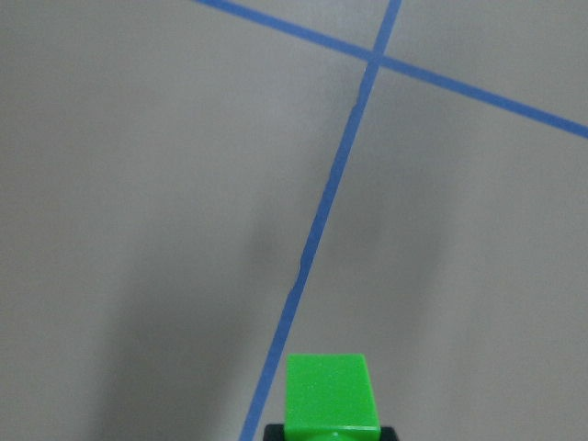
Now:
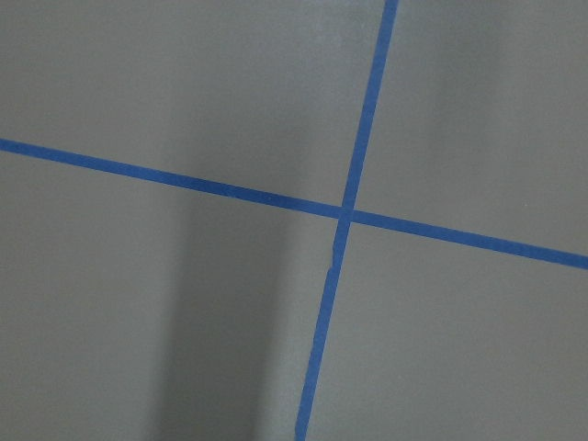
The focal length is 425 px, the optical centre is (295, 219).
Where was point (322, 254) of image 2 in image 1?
[348, 94]
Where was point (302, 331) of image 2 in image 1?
[320, 164]
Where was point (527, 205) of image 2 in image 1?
[537, 78]
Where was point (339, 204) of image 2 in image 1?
[371, 49]
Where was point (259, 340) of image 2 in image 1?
[275, 168]
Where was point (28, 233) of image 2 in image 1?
[53, 32]
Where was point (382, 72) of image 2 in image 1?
out of view
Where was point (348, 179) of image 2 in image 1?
[381, 31]
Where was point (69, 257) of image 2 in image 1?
[91, 61]
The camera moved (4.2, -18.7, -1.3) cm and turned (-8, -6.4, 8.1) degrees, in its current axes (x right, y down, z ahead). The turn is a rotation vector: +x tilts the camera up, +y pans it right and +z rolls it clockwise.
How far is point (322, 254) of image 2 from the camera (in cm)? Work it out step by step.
Match in image 1: (348, 94)
Lens distortion: small
Corrected for the turn = (348, 94) rotated by (8, 6.4, -8.1) degrees = (377, 13)
Parallax in y = 13 - 254 = -241 px
Pixels from centre = 13 - 219 = -206 px
Depth = (focal length · move down - pixels from centre · move ahead) / parallax = (425 · (-18.7) - (-206) · (-1.3)) / (-241) = (-7947.5 - 267.8) / (-241) = -8215.3 / (-241) = 34.1 cm
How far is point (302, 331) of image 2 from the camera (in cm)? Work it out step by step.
Match in image 1: (320, 164)
Lens distortion: small
Corrected for the turn = (320, 164) rotated by (8, 6.4, -8.1) degrees = (357, 95)
Parallax in y = 95 - 331 = -236 px
Pixels from centre = 95 - 219 = -124 px
Depth = (focal length · move down - pixels from centre · move ahead) / parallax = (425 · (-18.7) - (-124) · (-1.3)) / (-236) = (-7947.5 - 161.2) / (-236) = -8108.7 / (-236) = 34.4 cm
